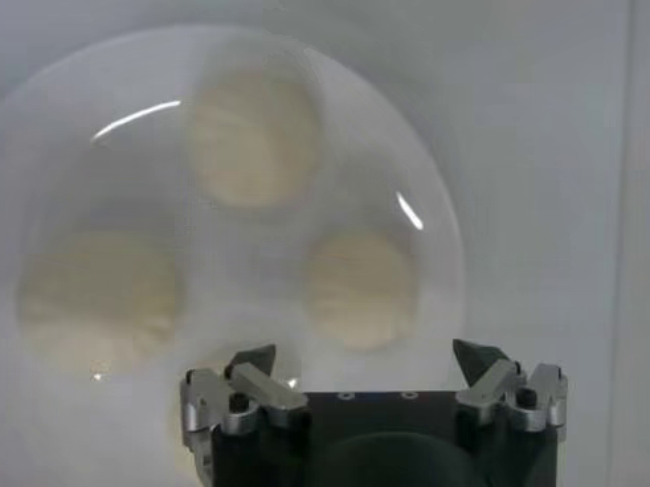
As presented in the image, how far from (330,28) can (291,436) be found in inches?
10.47

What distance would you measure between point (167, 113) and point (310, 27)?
0.11m

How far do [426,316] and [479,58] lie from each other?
0.688 ft

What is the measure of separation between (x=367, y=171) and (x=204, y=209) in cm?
11.3

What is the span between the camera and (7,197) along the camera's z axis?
241 mm

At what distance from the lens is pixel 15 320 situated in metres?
0.24

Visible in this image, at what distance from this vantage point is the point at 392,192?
31.5 centimetres

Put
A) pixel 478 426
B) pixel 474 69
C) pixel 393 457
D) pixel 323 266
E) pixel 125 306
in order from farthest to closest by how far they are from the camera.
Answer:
1. pixel 474 69
2. pixel 323 266
3. pixel 125 306
4. pixel 478 426
5. pixel 393 457

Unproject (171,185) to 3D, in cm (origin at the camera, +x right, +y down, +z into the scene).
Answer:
(-9.2, -3.5, 26.9)

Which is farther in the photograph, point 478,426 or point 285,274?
point 285,274

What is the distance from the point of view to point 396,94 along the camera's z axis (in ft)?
1.06

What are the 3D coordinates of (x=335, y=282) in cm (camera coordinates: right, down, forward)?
(0.8, 2.7, 30.5)

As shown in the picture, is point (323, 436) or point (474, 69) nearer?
point (323, 436)

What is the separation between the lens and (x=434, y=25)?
0.33 meters

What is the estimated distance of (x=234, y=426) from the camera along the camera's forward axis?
14.5cm

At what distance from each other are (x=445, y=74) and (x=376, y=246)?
14.6 cm

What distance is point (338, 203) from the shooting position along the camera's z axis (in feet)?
0.99

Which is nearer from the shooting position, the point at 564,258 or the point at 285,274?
the point at 285,274

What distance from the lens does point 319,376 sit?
0.31 m

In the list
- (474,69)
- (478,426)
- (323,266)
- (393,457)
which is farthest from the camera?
(474,69)

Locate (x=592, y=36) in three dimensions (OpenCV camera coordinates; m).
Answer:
(0.242, -0.188, 0.384)

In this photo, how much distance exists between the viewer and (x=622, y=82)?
1.305ft

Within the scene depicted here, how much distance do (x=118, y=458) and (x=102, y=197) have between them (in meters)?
0.15
